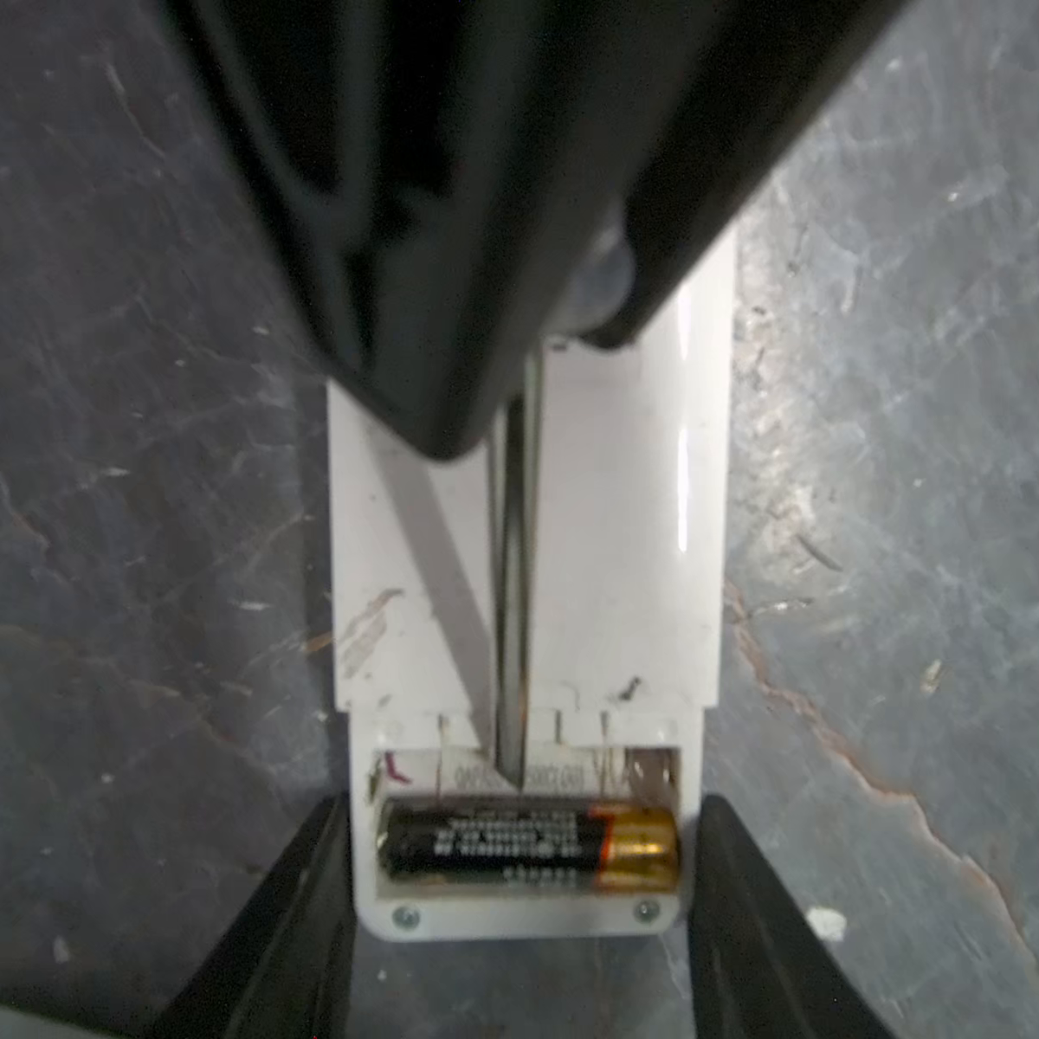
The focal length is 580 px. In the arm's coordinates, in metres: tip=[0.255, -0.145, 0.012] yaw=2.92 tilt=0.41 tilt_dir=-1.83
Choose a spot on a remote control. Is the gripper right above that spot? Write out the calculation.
Remote control: pixel (625, 538)
Spot straight below the gripper: (517, 838)
Offset right in the image ≈ 0.015 m
Offset up in the image ≈ 0.047 m
Image right, in the arm's axes = (cos(yaw), sin(yaw)) = (cos(2.92), sin(2.92)) = (-0.976, 0.220)
Image up, in the arm's axes = (-sin(yaw), cos(yaw)) = (-0.220, -0.976)
Move = offset right × image right + offset up × image up = 0.015 × (-0.976, 0.220) + 0.047 × (-0.220, -0.976) = (-0.025, -0.043) m
Target = tip + move = (0.255, -0.145) + (-0.025, -0.043) = (0.230, -0.188) m
Length of the move = √((-0.025)² + (-0.043)²) = 0.050 m
Lined up (within 0.02 m)? 0.050 ≥ 0.02, so no
